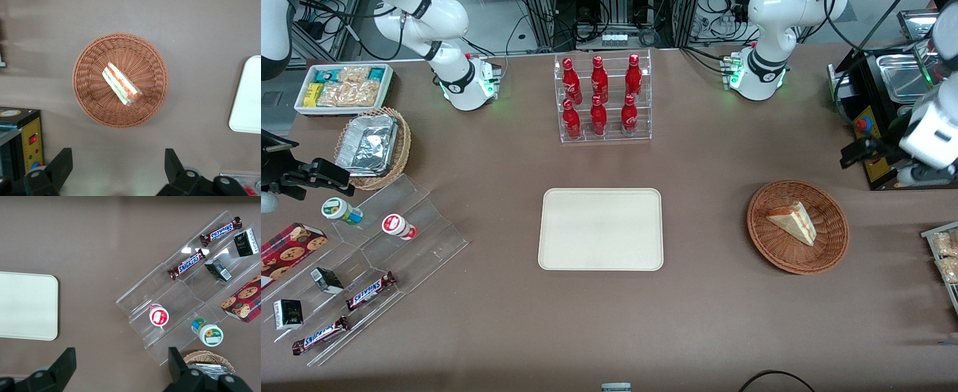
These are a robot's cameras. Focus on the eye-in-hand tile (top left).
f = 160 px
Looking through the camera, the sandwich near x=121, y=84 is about 0.441 meters away.
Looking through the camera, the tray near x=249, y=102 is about 0.548 meters away.
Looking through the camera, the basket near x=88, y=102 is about 0.521 meters away.
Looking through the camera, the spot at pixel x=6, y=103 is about 0.557 meters away.
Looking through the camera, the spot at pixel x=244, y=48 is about 0.508 meters away.
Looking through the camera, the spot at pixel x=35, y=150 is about 0.538 meters away.
